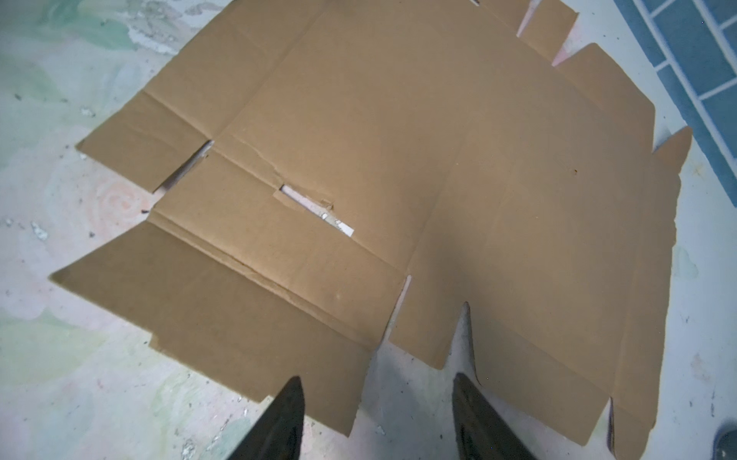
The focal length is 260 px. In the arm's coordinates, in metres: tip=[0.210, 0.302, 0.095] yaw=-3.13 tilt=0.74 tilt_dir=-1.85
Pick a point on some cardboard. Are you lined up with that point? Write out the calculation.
Cardboard: at (484, 166)
Where the gripper would land if lowered vertically: (340, 353)
Error right in the picture: about 0.125 m
Error up in the picture: about 0.141 m
Picture right, in the arm's axes = (cos(yaw), sin(yaw)) = (cos(-3.13), sin(-3.13)) = (-1.000, -0.012)
Picture up, in the arm's axes = (-sin(yaw), cos(yaw)) = (0.012, -1.000)
Move = error right * picture right + error up * picture up = 0.125 * (-1.000, -0.012) + 0.141 * (0.012, -1.000) = (-0.123, -0.142) m
Target = tip + move = (0.210, 0.302) + (-0.123, -0.142) = (0.087, 0.160) m
Length of the move = sqrt((-0.123)^2 + (-0.142)^2) = 0.188 m
Lined up (within 0.02 m)? 0.188 >= 0.02, so no
